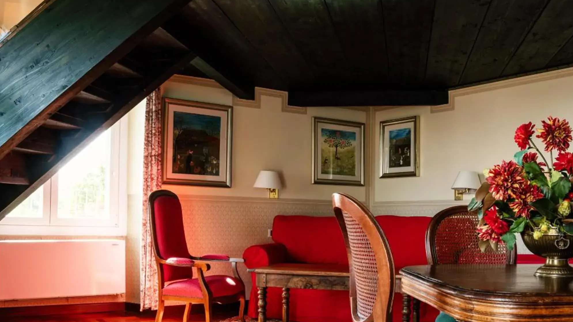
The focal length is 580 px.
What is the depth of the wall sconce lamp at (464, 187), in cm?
573.0
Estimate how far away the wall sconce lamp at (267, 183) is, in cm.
604.3
